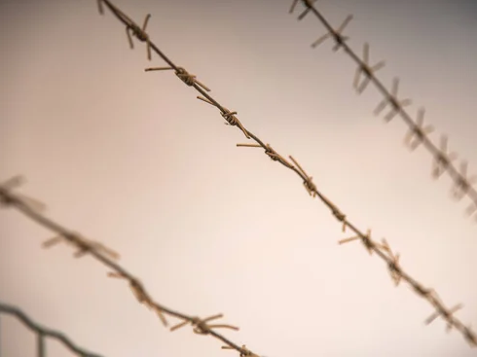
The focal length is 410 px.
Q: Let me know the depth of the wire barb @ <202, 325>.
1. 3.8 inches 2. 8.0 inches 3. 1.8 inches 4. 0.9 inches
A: 2
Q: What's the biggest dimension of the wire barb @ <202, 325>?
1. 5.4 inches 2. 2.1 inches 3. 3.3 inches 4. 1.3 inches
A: 4
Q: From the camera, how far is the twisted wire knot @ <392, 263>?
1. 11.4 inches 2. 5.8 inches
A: 1
